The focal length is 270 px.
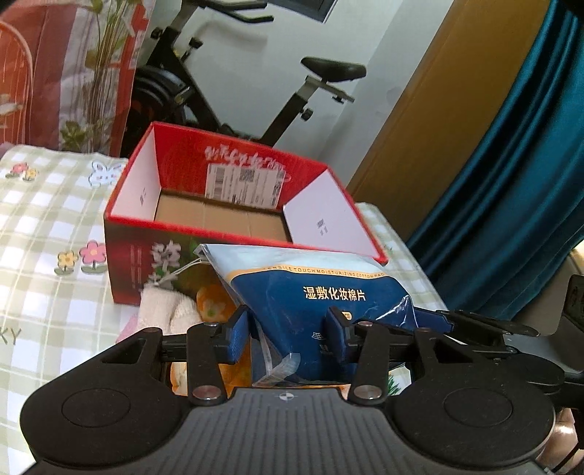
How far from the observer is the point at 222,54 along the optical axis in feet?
3.344

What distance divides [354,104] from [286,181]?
0.908 m

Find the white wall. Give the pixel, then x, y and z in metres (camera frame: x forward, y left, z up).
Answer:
(256, 91), at (1.154, 0.153, 0.745)

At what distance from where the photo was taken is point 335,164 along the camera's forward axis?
116.8cm

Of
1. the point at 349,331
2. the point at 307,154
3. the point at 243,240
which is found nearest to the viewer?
the point at 349,331

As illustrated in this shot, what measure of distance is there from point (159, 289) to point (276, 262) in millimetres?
146

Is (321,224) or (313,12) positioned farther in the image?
(313,12)

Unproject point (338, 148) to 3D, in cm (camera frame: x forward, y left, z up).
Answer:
(118.2, -23.0, 45.2)

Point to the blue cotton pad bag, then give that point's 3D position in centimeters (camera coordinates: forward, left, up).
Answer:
(321, 292), at (16.4, -2.0, -2.7)

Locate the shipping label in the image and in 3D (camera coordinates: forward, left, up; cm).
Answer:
(245,183), at (44.6, 7.2, 10.8)

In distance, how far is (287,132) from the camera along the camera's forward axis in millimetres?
1304

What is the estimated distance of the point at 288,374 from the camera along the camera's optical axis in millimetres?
131

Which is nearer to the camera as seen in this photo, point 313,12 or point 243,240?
point 243,240

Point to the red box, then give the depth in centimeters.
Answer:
(234, 227), 44.2 centimeters

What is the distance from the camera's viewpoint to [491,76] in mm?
537

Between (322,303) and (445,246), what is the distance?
2.969 feet

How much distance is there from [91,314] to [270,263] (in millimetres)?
226

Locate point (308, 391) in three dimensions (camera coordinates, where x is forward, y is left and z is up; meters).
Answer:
(0.062, -0.005, -0.036)

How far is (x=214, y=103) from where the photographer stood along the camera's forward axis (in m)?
1.168

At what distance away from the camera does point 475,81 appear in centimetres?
56.2

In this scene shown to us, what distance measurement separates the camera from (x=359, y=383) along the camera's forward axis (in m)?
0.064
